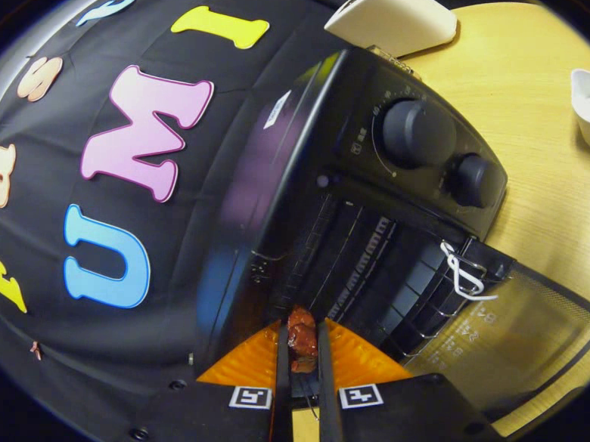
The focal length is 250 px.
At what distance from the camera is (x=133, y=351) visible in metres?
0.609

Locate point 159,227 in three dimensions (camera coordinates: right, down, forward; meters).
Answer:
(-0.359, 0.020, 0.587)

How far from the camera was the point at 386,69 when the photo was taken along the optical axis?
0.084 metres

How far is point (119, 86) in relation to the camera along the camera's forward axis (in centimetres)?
45.6

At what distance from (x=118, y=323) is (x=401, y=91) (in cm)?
91.7

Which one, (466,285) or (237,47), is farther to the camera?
(237,47)

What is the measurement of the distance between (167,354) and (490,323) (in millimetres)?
898

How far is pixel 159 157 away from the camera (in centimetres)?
54.6

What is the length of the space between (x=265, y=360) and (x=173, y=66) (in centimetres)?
74.9

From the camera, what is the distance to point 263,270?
110 millimetres

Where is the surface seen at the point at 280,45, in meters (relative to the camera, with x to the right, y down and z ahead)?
(-0.046, -0.577, 0.537)

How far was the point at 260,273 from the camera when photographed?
0.111 m

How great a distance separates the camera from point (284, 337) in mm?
113

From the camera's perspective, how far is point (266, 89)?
0.565 m

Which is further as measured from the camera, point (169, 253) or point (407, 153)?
point (169, 253)

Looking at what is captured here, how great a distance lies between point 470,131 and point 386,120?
6.4 centimetres

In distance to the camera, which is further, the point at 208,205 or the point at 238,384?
the point at 208,205
